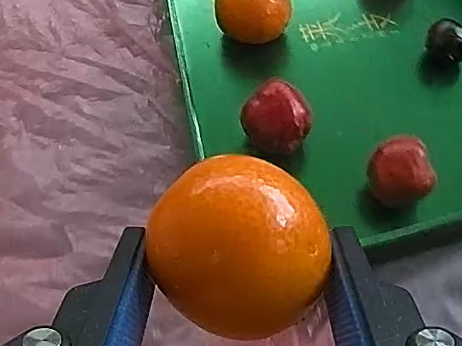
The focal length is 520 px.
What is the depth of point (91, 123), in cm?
28.2
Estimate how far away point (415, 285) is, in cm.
21.9
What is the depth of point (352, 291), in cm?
9.4
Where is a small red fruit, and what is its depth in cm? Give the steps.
Location: (276, 114)
Edge pixels: (251, 144), (301, 94)
Size in pixels = √((301 − 251)² + (144 − 94)²) = 71 px
Actual size ≈ 3.4 cm
Distance = focal length × actual size / size in pixels = 520 × 3.4 / 71 = 24.9 cm
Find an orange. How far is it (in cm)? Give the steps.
Location: (238, 241)
Edge pixels: (169, 188), (309, 306)
Size in pixels = √((309 − 169)² + (306 − 188)²) = 183 px
Actual size ≈ 3.8 cm
Distance = focal length × actual size / size in pixels = 520 × 3.8 / 183 = 10.8 cm
